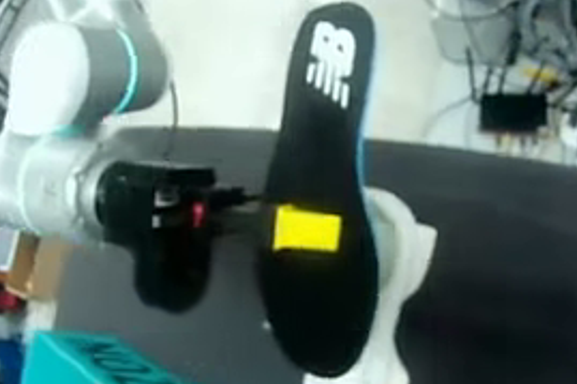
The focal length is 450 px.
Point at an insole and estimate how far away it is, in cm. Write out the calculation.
Position in the image: (322, 196)
Edges: (264, 189), (361, 189)
Span in the image = 361 - 264 = 97 px
Real span ≈ 6.6 cm
Depth = focal length · real span / span in the image = 450 · 6.6 / 97 = 30.6 cm
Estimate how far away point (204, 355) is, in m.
0.61
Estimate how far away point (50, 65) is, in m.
0.34
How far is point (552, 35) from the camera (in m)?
1.05
